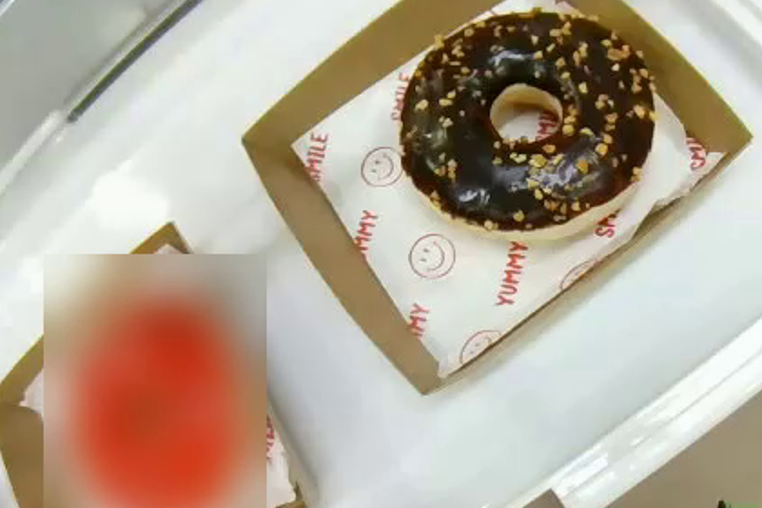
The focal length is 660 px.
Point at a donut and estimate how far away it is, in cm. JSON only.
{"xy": [552, 185], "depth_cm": 20.8}
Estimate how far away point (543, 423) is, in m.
0.233
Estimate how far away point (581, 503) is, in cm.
20.8
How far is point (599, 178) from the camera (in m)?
0.209
